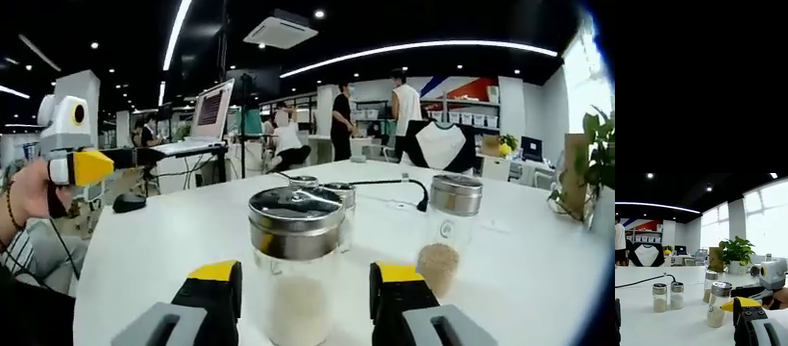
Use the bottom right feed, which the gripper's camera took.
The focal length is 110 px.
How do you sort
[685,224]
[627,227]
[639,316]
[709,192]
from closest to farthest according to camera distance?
[639,316], [709,192], [627,227], [685,224]

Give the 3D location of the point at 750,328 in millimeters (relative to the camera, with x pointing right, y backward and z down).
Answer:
(40, -58, 51)

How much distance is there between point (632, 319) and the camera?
0.201 metres

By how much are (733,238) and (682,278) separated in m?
2.479

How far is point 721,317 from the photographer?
237mm

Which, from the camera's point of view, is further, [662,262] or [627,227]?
[627,227]

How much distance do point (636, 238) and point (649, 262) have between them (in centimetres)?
383.6

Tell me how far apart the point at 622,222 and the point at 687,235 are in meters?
3.494

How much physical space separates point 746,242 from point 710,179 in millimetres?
2237

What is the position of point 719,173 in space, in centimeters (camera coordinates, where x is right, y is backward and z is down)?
(58.0, -185.2, -201.0)

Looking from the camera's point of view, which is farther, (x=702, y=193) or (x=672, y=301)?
(x=702, y=193)

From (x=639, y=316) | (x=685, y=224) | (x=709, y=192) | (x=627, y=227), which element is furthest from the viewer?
(x=685, y=224)

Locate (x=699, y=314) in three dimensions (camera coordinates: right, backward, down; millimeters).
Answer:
(1, -300, 175)

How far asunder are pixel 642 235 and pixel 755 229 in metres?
4.508

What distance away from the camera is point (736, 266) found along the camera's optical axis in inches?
36.64

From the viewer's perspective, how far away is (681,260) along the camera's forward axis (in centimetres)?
453.5

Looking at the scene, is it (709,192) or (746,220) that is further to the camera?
(709,192)

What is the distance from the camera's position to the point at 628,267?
2.684 ft

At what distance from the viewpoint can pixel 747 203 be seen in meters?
2.346

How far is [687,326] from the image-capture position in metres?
0.234

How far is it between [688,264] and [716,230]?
64.22 inches

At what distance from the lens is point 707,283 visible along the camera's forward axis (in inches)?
15.21

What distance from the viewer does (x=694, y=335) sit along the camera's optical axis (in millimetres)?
201
